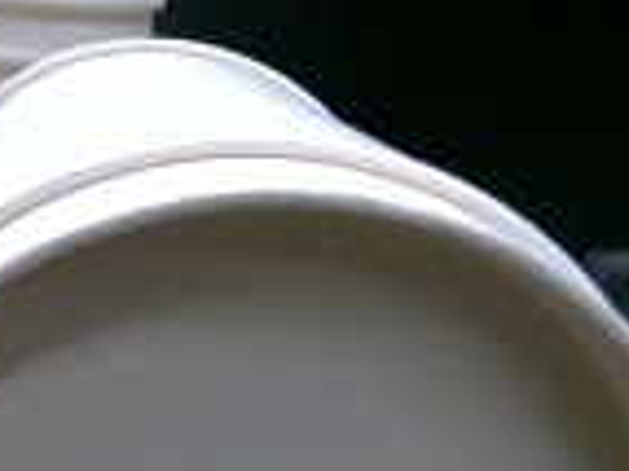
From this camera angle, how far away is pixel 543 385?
0.071m

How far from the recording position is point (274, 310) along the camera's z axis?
67mm

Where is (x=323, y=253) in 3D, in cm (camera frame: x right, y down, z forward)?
(0.0, 0.1, 6.7)

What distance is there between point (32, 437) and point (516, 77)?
1.280 meters

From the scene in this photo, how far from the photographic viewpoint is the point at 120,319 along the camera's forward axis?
0.065 m

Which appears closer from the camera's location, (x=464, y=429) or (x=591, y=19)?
(x=464, y=429)

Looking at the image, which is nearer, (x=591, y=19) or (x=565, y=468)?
(x=565, y=468)

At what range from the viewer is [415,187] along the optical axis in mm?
70

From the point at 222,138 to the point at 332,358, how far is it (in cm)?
1.7

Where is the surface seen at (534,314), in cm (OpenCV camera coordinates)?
(1.5, 0.6, 7.0)

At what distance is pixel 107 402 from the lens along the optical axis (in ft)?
0.215

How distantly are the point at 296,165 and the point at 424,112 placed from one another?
132.2 centimetres

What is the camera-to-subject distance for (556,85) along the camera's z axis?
1.277m

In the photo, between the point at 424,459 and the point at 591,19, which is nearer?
the point at 424,459

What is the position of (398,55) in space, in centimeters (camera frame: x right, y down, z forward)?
(10.3, -23.9, 138.2)

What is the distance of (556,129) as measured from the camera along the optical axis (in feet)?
4.211

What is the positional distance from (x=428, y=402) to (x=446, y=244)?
0.011 metres

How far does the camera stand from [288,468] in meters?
0.069

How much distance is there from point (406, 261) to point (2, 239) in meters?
0.028

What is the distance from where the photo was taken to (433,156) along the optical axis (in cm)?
137.6

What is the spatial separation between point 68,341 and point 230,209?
14 millimetres
